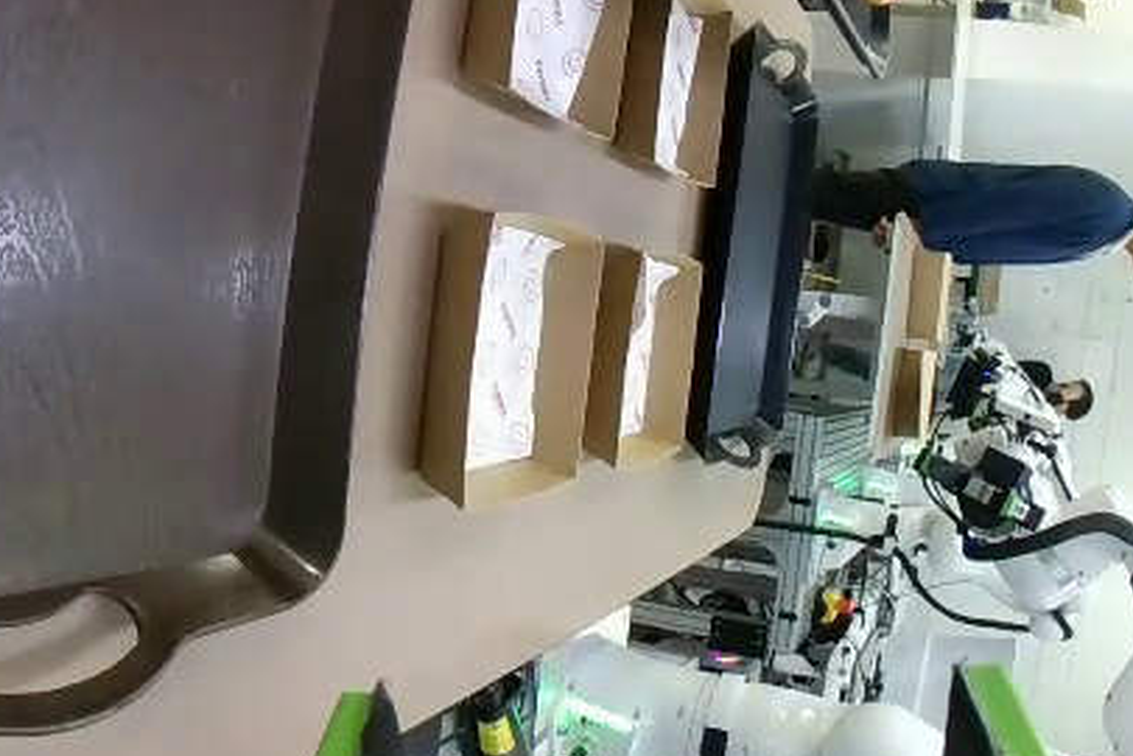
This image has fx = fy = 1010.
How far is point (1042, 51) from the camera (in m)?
4.188
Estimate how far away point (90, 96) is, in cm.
26.6
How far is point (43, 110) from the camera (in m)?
0.249
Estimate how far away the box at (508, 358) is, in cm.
54.5
